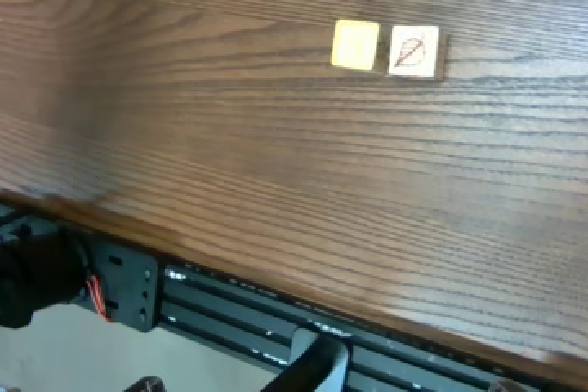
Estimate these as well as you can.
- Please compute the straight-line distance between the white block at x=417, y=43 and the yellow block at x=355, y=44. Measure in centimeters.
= 4.1
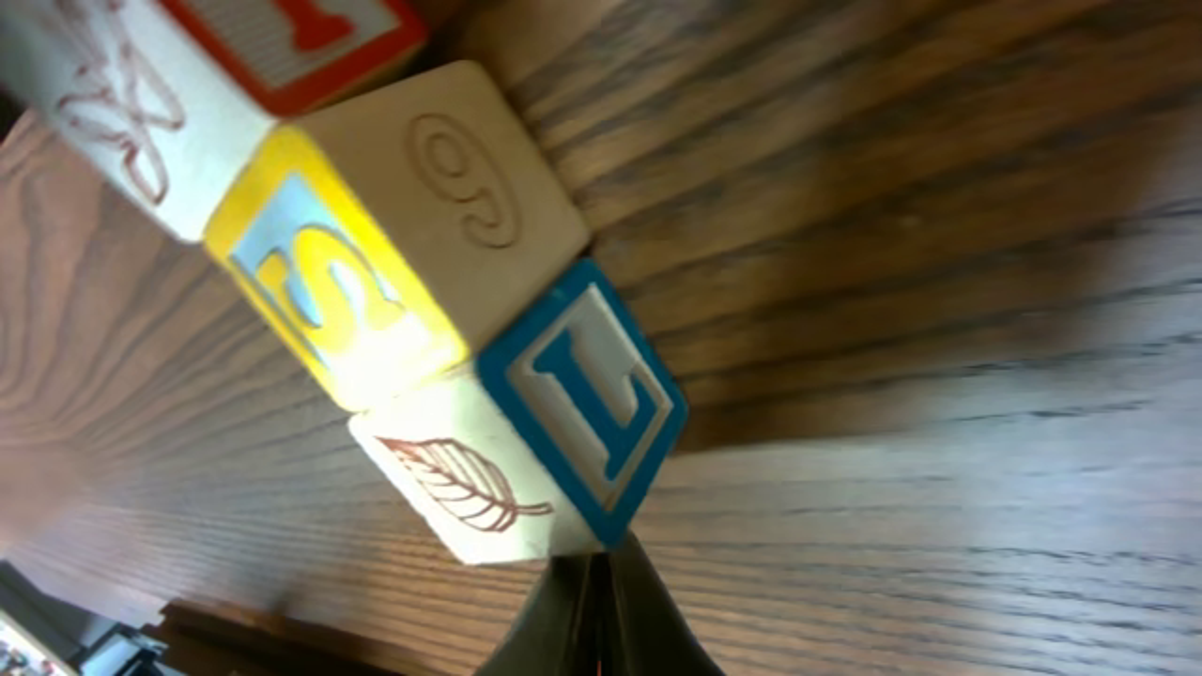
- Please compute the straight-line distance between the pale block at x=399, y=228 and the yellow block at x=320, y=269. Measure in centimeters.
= 1.2
